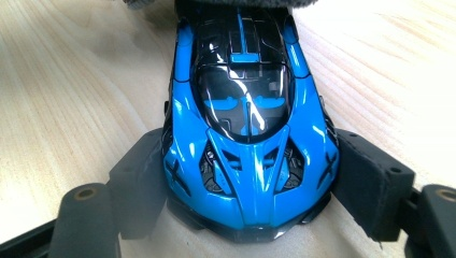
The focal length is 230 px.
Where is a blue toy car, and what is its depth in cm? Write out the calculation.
Location: (251, 153)
Edge pixels: (166, 117), (333, 130)
Apparent span = sqrt((333 - 166)^2 + (130 - 117)^2) = 168 px
Real span ≈ 5.7 cm
Distance from the camera = focal length * real span / apparent span = 230 * 5.7 / 168 = 7.8 cm
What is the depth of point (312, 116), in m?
0.080
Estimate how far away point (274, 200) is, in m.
0.070
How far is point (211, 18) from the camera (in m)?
0.092
